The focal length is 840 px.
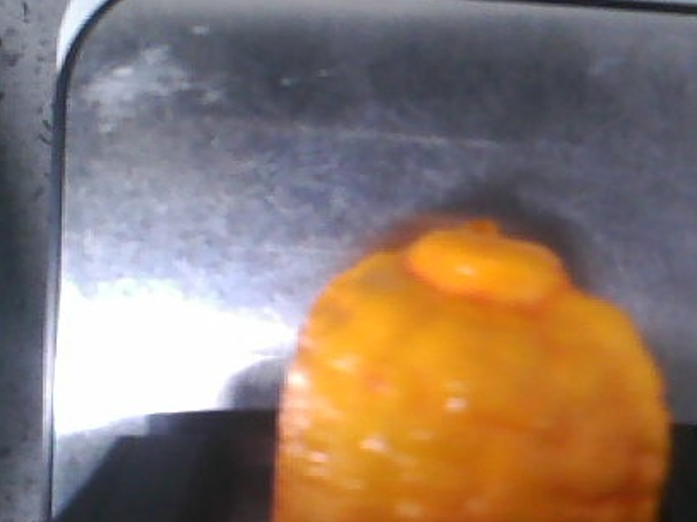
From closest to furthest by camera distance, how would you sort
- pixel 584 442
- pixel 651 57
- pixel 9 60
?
pixel 584 442 → pixel 651 57 → pixel 9 60

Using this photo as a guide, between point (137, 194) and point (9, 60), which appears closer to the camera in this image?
point (137, 194)

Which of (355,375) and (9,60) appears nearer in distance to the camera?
(355,375)

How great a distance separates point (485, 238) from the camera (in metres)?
0.100

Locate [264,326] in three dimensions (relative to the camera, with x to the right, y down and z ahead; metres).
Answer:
(-0.013, 0.010, 0.128)

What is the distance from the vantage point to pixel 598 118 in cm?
12.2

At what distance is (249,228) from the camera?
0.416 feet

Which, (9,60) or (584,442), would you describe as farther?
(9,60)

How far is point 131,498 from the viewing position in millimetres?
92

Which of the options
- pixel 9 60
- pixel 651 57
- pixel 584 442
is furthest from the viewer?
pixel 9 60

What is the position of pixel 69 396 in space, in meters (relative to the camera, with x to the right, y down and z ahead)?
(-0.042, 0.020, 0.131)

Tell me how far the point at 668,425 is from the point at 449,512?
1.37 inches

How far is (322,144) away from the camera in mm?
124

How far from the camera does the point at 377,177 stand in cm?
12.4

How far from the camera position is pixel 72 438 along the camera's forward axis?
0.132 metres

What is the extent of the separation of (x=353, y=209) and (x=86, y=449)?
0.055 m

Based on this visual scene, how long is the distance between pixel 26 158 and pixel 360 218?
7.3cm

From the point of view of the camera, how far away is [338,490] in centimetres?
8.7

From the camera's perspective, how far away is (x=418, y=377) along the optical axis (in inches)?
3.40

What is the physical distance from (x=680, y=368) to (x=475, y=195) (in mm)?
41

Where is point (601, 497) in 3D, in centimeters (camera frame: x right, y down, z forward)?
(2.6, 2.4, 8.5)

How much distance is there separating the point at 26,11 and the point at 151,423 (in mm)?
82

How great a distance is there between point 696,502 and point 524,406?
0.078 feet
